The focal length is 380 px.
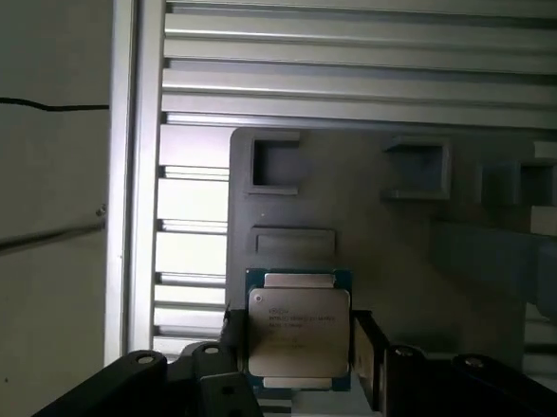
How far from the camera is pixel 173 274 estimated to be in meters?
0.28

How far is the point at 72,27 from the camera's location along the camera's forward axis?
1072 mm

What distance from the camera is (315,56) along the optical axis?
0.27 metres

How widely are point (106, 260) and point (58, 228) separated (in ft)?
3.19

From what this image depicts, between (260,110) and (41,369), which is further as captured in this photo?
(41,369)

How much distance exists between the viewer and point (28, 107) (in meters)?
1.08

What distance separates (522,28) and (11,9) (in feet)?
4.36

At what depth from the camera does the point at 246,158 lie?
9.11 inches

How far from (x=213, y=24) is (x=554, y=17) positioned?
0.799 feet

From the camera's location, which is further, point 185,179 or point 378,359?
point 185,179

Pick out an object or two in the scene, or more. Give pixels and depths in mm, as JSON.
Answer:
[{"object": "grey fixture plate", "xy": [382, 252], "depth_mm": 270}, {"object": "cpu", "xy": [299, 333], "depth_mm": 156}]

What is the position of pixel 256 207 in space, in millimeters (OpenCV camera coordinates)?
(-16, -1, 267)

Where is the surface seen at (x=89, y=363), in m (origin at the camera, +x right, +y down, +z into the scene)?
(-0.573, 0.471, 1.113)

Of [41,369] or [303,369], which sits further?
[41,369]

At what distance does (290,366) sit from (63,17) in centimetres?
127.7

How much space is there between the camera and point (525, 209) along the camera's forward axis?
271 millimetres

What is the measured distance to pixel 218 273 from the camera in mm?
276

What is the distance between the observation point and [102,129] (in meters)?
1.08
